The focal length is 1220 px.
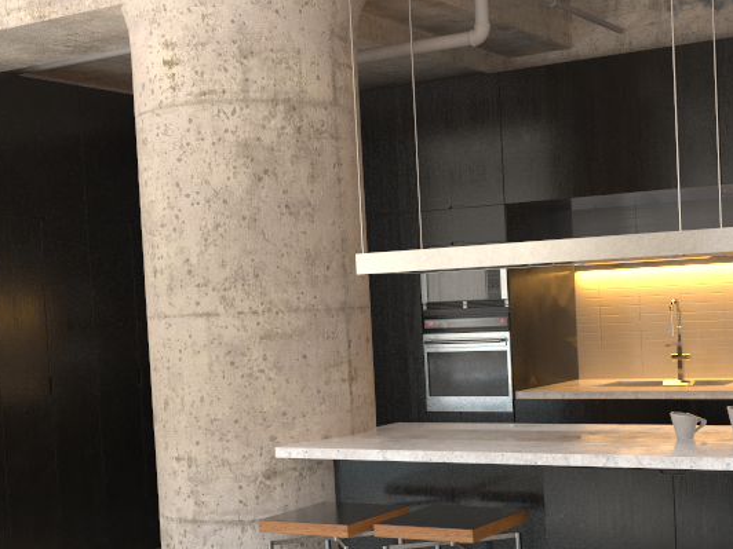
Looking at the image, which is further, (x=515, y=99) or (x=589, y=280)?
(x=589, y=280)

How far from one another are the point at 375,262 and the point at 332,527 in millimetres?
1213

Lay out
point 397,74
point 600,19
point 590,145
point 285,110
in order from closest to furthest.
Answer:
1. point 285,110
2. point 590,145
3. point 600,19
4. point 397,74

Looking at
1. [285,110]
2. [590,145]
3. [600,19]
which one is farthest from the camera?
[600,19]

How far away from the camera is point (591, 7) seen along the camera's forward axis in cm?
866

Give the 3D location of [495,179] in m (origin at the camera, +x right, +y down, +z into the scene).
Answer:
(0.84, -0.62, 7.94)

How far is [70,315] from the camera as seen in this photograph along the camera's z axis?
7.80 m

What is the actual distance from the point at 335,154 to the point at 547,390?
9.10ft

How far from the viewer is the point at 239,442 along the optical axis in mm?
5595

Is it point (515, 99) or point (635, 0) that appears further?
point (635, 0)

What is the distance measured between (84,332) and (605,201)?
136 inches

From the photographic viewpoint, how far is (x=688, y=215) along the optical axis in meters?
8.23

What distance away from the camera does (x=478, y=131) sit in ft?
26.3

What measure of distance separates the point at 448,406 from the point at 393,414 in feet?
1.49

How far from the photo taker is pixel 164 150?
227 inches

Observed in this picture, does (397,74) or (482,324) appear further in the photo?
(397,74)

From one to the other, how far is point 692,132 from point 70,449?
167 inches

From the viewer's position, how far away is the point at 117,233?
26.8 feet

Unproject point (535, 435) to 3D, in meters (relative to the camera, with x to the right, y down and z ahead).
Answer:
(0.74, 0.71, 5.33)

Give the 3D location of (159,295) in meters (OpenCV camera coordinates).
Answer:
(-0.96, 0.10, 5.82)

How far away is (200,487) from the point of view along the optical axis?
18.6 feet

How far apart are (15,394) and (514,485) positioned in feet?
11.5

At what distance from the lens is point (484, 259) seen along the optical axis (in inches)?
201
